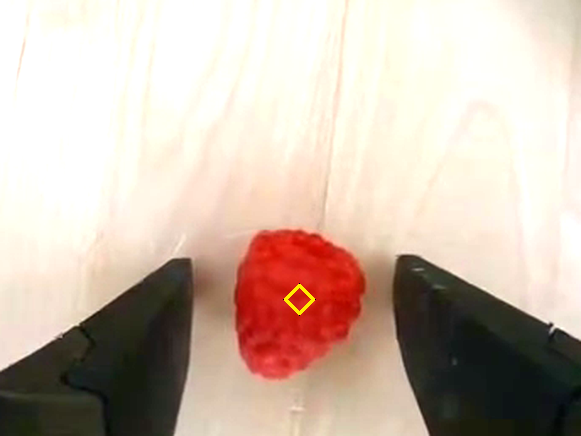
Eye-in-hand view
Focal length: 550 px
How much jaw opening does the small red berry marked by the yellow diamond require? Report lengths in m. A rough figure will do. 0.02 meters
